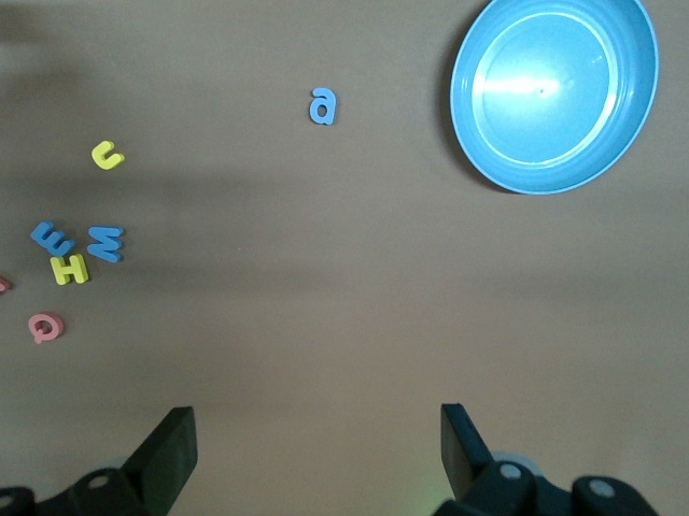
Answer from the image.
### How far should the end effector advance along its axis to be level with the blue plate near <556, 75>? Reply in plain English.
Along the tool axis, the blue plate near <556, 75> sits beyond the tool tip by 26.1 cm.

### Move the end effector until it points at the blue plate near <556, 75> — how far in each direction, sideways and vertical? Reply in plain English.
Pointing the fingers straight at the blue plate near <556, 75> calls for a shift of 21.6 cm to the right and 21.0 cm up.

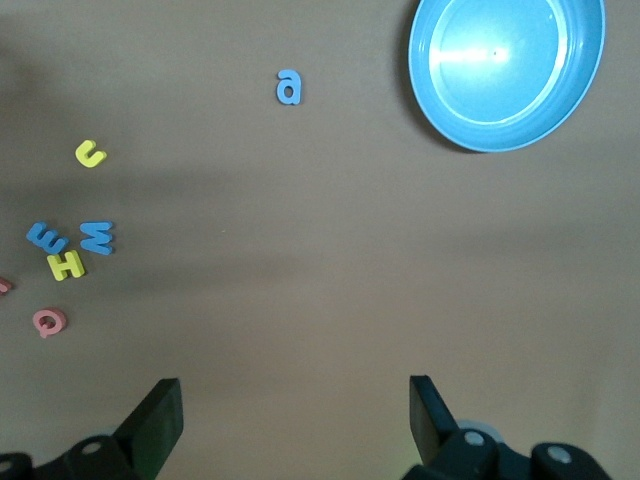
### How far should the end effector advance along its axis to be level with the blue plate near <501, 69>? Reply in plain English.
Along the tool axis, the blue plate near <501, 69> sits beyond the tool tip by 26.0 cm.

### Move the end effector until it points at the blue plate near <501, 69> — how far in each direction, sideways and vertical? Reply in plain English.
Pointing the fingers straight at the blue plate near <501, 69> calls for a shift of 20.0 cm to the right and 21.0 cm up.

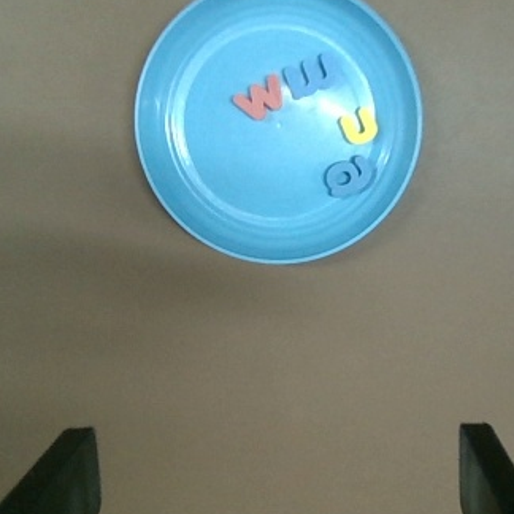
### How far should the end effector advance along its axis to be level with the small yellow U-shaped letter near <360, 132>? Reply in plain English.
Along the tool axis, the small yellow U-shaped letter near <360, 132> sits beyond the tool tip by 28.3 cm.

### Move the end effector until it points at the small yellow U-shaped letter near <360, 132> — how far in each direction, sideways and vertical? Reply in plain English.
Pointing the fingers straight at the small yellow U-shaped letter near <360, 132> calls for a shift of 4.2 cm to the right and 8.3 cm up.

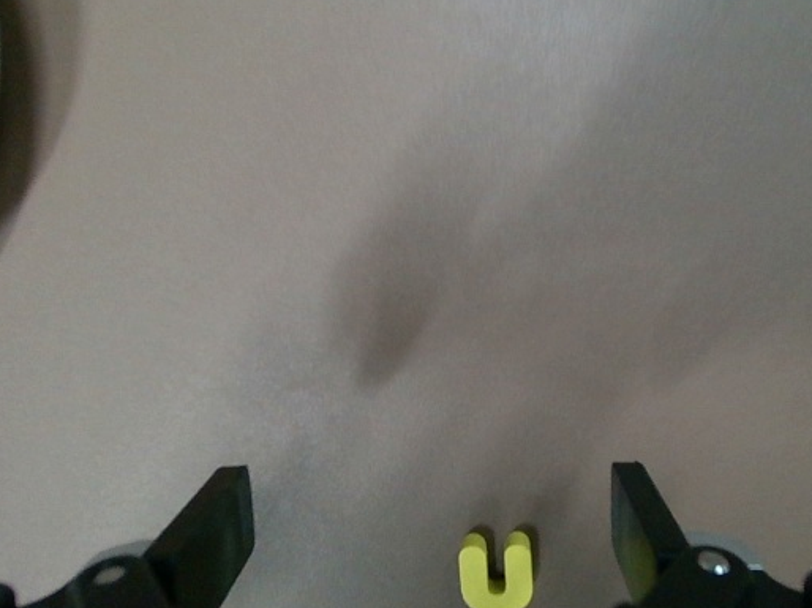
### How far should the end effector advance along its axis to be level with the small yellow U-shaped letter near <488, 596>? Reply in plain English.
Along the tool axis, the small yellow U-shaped letter near <488, 596> sits beyond the tool tip by 2.5 cm.

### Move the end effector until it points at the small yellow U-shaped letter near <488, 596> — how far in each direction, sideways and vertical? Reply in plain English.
Pointing the fingers straight at the small yellow U-shaped letter near <488, 596> calls for a shift of 1.6 cm to the right and 5.4 cm down.

